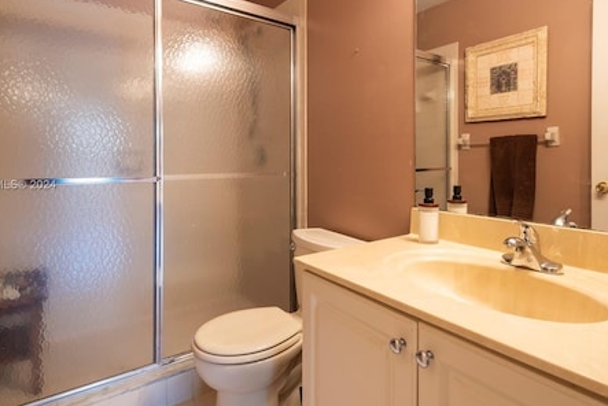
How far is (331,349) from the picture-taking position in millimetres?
931

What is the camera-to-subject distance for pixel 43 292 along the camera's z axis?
1.46m

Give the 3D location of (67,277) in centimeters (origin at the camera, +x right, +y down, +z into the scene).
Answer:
(-98, 31, 149)

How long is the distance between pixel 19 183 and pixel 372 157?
55.9 inches

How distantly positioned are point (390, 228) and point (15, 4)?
5.59 ft

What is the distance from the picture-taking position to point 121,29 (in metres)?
1.50

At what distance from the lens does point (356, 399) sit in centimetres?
86

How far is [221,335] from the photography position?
135cm

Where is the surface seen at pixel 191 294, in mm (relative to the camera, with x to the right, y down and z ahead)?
(-562, 455, 1781)

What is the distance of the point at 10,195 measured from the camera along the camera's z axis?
136 cm

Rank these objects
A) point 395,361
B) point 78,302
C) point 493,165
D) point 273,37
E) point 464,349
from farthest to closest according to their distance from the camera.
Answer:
point 273,37 > point 78,302 > point 493,165 > point 395,361 > point 464,349

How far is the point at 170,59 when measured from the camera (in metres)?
1.62

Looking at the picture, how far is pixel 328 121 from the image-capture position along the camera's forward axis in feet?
5.74

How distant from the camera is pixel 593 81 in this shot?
868 millimetres

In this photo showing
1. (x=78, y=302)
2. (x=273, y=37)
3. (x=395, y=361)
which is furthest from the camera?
(x=273, y=37)

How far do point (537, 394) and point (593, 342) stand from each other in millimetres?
132

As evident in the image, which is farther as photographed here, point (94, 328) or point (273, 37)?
point (273, 37)

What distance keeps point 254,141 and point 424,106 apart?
3.17 feet

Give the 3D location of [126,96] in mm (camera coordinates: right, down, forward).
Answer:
(-782, -480, 1532)

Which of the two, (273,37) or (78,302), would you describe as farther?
(273,37)

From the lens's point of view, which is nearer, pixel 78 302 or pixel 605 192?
pixel 605 192

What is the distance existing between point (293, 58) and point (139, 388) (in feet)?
6.08

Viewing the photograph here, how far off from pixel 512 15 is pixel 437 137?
45 cm
